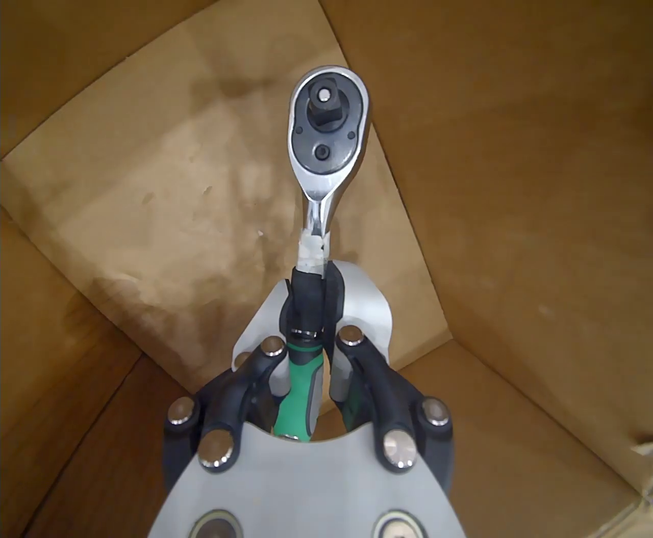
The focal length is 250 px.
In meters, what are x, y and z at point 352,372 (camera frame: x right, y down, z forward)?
(0.010, 0.034, 0.082)

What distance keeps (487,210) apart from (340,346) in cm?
9.1

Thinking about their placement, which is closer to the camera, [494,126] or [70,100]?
[494,126]

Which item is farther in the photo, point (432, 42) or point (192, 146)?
point (192, 146)

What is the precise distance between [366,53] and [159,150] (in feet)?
0.420

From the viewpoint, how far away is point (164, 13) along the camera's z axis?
0.327ft

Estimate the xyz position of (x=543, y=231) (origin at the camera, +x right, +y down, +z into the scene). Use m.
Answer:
(0.084, -0.014, 0.088)

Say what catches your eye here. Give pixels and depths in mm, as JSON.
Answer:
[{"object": "bare box floor", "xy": [169, 204], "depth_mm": 152}, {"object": "ratchet wrench", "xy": [328, 128], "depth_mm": 88}]

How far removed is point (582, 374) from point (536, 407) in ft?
0.245

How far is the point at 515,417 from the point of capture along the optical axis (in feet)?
0.532

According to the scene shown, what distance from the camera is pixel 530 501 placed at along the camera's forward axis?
0.415ft

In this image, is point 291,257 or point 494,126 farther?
point 291,257

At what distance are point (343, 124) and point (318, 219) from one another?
1.44 inches

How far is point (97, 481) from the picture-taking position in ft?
0.357

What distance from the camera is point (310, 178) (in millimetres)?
94

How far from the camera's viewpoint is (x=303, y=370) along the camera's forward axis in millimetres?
117

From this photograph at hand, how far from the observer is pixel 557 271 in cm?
9.2

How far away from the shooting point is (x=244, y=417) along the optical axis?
2.57 inches
